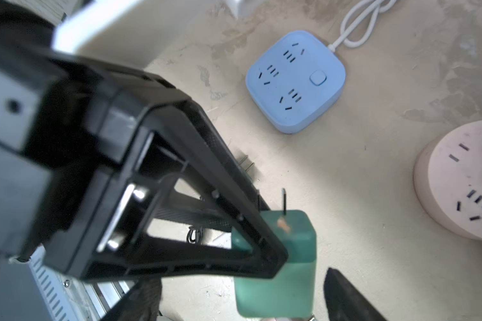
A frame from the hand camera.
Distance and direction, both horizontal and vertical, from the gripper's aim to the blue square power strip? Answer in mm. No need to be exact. Right: 60 mm, up: 57 mm
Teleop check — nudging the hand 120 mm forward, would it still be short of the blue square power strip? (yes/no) Yes
